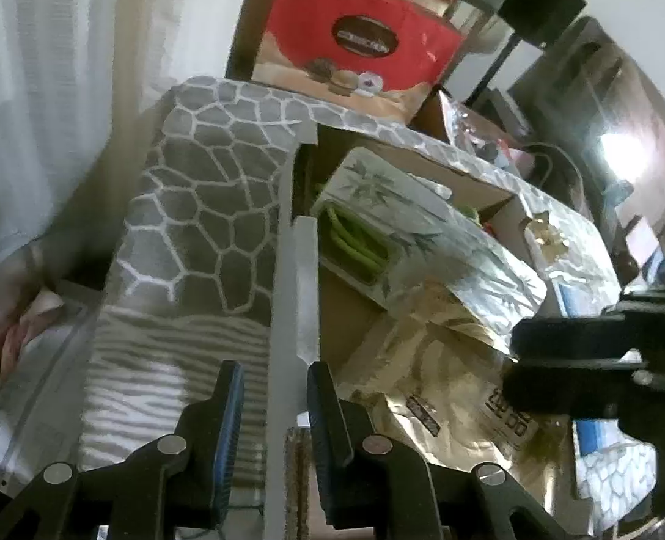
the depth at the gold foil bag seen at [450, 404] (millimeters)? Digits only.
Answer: 151
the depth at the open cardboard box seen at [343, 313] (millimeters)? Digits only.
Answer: 201
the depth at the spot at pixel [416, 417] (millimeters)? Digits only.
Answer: 148
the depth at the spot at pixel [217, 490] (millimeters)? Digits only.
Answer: 66
